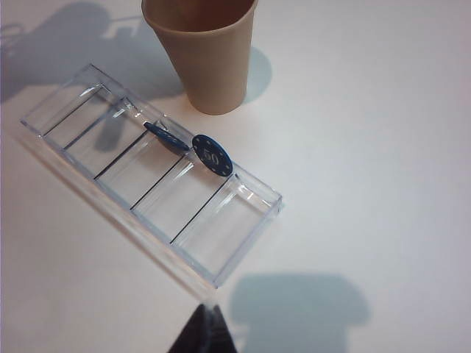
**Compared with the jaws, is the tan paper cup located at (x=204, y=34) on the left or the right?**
left

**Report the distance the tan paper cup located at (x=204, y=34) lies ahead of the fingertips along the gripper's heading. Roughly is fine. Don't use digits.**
sixteen centimetres

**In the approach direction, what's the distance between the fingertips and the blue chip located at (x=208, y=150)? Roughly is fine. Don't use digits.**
fifteen centimetres

